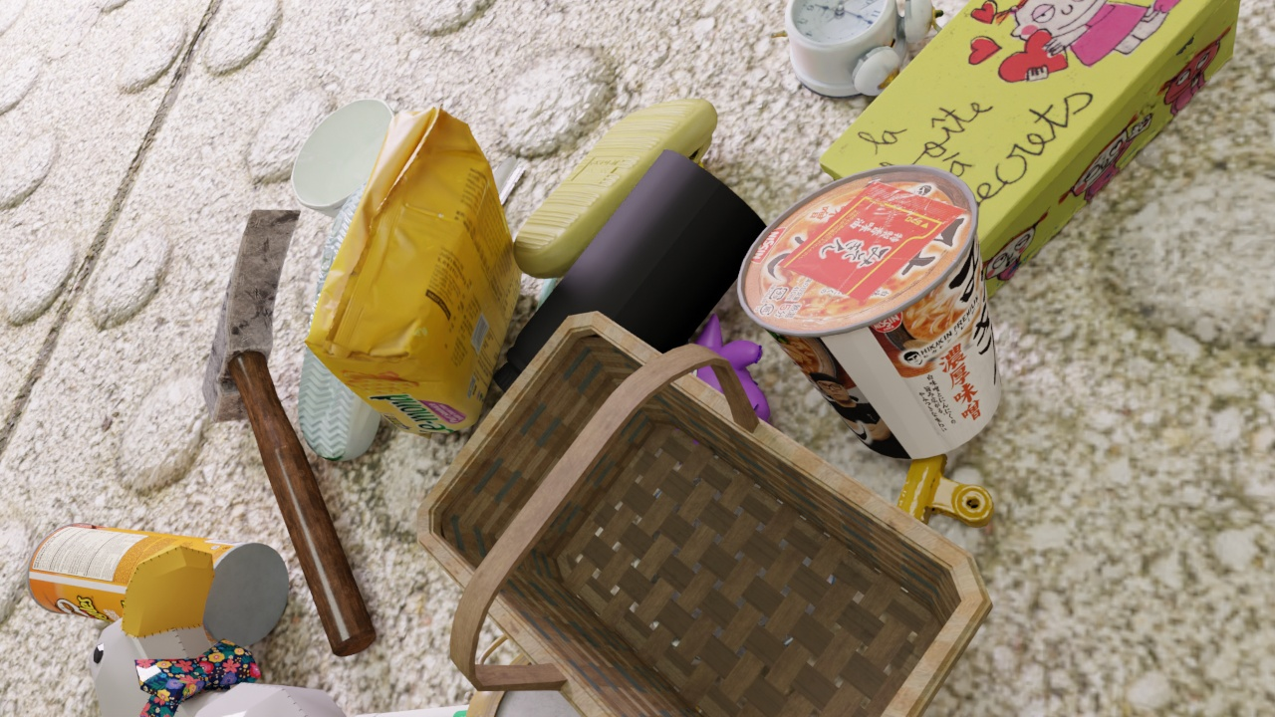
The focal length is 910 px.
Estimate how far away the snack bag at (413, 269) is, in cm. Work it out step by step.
Edges: (468, 126), (373, 407)
True size parallel to the image plane ≈ 19.6 cm
Size in pixels = √((468 - 373)² + (407 - 126)²) = 297 px
Distance = focal length · true size / size in pixels = 910 · 19.6 / 297 = 60.1 cm
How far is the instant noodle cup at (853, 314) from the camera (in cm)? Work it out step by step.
Edges: (894, 165), (894, 458)
True size parallel to the image plane ≈ 15.7 cm
Size in pixels = 458 - 165 = 293 px
Distance = focal length · true size / size in pixels = 910 · 15.7 / 293 = 48.8 cm
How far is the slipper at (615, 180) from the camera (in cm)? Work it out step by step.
Edges: (516, 262), (709, 101)
True size parallel to the image plane ≈ 17.8 cm
Size in pixels = √((709 - 516)² + (262 - 101)²) = 251 px
Distance = focal length · true size / size in pixels = 910 · 17.8 / 251 = 64.5 cm
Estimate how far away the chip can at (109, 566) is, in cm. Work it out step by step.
Edges: (32, 555), (287, 601)
True size parallel to the image plane ≈ 20.2 cm
Size in pixels = √((287 - 32)² + (601 - 555)²) = 259 px
Distance = focal length · true size / size in pixels = 910 · 20.2 / 259 = 71.0 cm
